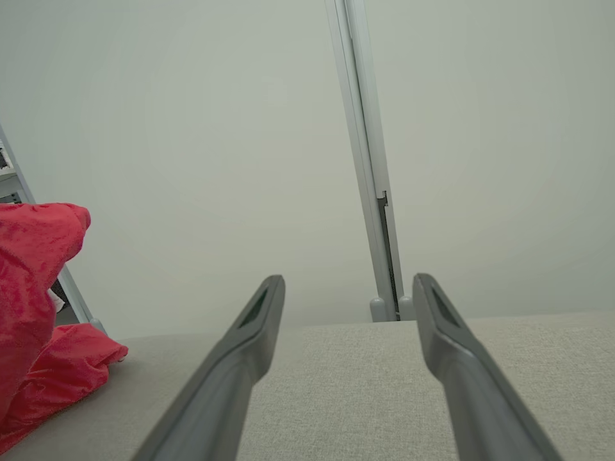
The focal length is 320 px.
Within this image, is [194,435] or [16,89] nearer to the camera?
[194,435]

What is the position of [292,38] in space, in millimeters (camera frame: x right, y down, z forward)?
(-27, -376, 652)

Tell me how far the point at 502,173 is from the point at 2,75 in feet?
4.089

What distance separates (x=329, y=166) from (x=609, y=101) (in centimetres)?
52.9

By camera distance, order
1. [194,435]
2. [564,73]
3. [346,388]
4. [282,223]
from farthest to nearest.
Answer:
1. [282,223]
2. [564,73]
3. [346,388]
4. [194,435]

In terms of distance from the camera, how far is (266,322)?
0.276 feet

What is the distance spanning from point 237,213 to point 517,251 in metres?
0.645

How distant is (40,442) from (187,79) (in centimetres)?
68.9

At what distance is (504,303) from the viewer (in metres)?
0.654

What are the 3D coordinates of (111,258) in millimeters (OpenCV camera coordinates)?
(-569, 83, 978)

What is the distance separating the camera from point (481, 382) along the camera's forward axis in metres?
0.062

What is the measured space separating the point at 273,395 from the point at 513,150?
59.6cm

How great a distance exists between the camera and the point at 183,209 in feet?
2.787

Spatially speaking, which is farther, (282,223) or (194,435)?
(282,223)

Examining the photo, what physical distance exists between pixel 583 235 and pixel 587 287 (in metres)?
0.117

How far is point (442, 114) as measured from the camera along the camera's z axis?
1.966ft

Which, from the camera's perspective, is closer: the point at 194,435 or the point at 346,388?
the point at 194,435

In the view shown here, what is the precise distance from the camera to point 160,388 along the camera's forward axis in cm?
39.1

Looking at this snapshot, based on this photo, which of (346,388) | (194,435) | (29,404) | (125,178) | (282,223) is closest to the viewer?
(194,435)

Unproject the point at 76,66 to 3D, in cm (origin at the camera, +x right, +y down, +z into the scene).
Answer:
(-54.4, -38.8, 82.1)

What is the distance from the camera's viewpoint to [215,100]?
73.9 centimetres

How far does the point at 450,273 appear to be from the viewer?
0.677m

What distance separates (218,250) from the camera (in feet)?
2.802
